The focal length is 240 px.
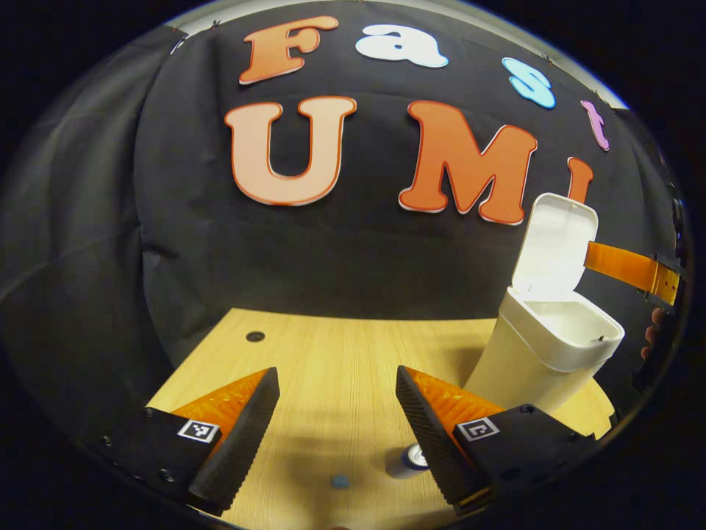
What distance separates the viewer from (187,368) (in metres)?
0.339

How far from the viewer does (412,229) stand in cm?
50.6

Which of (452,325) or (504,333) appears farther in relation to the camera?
(452,325)

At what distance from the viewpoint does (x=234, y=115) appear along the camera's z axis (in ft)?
1.264

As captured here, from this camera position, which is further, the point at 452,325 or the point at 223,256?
the point at 452,325

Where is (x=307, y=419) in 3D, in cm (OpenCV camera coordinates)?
(-6.6, 27.6, 29.2)

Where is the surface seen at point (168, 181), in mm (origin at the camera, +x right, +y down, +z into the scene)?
(-444, -239, 410)

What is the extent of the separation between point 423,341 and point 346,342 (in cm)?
19.3

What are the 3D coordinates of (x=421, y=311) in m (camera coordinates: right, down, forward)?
(0.189, 0.141, 0.613)

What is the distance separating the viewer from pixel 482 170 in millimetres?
434

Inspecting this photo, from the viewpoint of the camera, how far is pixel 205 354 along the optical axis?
1.277 feet

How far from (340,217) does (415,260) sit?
8.15 inches

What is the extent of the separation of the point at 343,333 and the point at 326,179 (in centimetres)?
40.2

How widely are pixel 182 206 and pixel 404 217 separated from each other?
529 mm

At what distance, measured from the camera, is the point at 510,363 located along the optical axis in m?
0.260

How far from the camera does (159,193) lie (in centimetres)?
41.2

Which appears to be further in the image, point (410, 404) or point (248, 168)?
point (248, 168)

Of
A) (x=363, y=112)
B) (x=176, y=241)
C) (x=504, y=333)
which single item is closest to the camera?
(x=504, y=333)

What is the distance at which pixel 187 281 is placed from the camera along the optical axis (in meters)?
0.519

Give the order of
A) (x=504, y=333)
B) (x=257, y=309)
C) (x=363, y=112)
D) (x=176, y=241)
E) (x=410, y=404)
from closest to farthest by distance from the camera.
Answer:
(x=410, y=404)
(x=504, y=333)
(x=363, y=112)
(x=176, y=241)
(x=257, y=309)

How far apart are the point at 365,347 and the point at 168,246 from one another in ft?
1.881

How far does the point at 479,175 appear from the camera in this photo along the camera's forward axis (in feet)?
1.442

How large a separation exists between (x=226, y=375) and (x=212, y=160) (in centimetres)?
53.2
